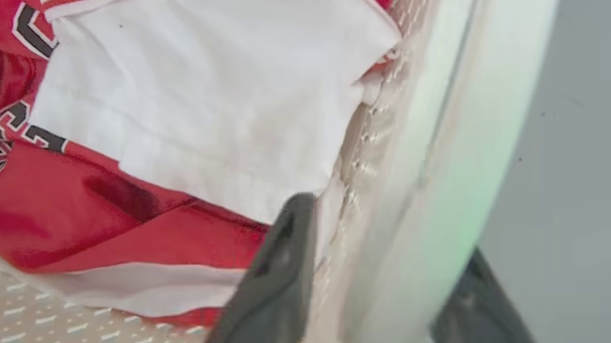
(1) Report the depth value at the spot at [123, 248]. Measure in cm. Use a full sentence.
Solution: The estimated depth of the spot at [123, 248] from the camera is 22.6 centimeters.
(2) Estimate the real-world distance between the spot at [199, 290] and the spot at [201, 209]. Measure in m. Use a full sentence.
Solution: The straight-line distance between the spot at [199, 290] and the spot at [201, 209] is 0.039 meters.
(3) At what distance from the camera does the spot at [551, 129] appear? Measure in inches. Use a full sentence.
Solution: The estimated depth of the spot at [551, 129] from the camera is 9.3 inches.
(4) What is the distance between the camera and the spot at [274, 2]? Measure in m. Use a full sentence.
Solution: Along the camera's viewing axis, the spot at [274, 2] is 0.207 meters out.
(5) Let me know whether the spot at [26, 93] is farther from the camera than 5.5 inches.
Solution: yes
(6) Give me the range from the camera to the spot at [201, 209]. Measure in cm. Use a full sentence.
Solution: The camera sees the spot at [201, 209] at a depth of 22.4 centimeters.
